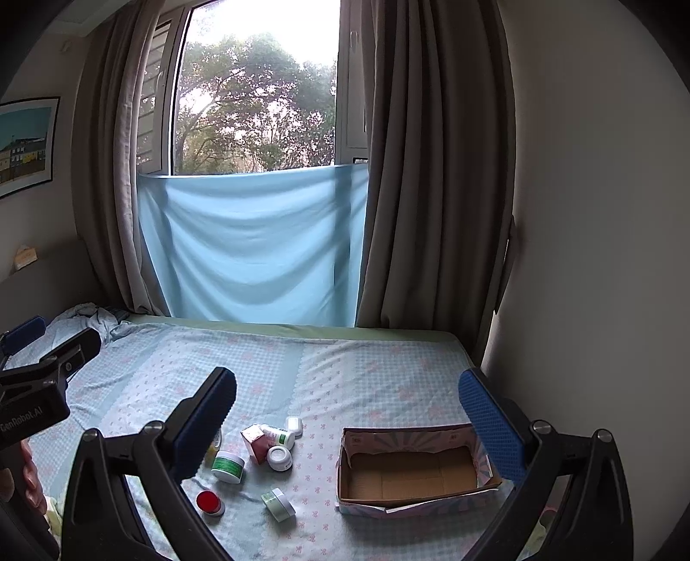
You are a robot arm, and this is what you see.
[INFO] the point at (530, 258) camera distance: 0.687 m
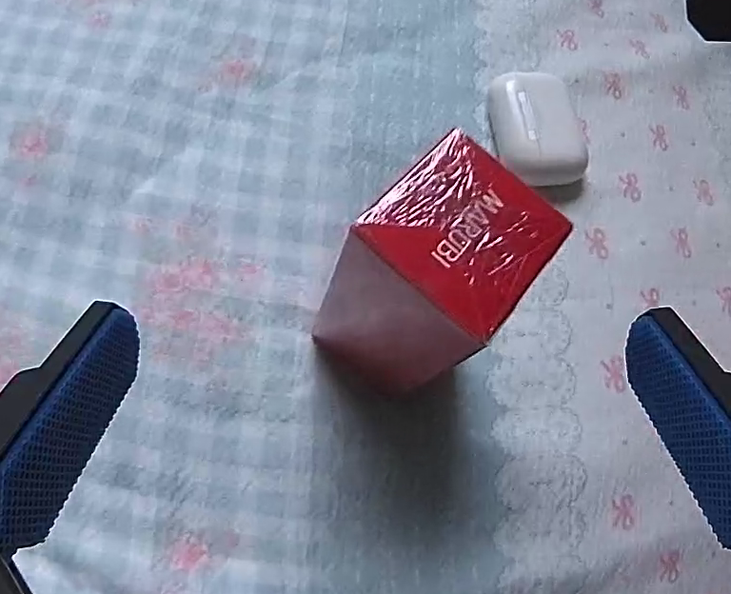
[INFO] the point at (657, 163) camera distance: 0.262 m
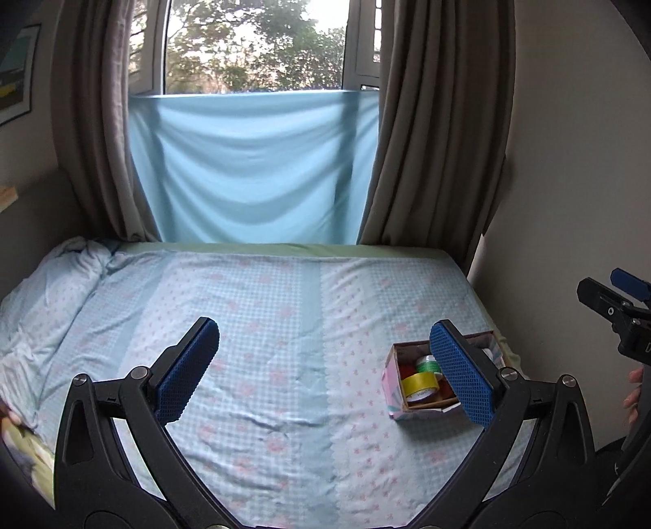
[INFO] the point at (286, 283) camera distance: 0.849 m
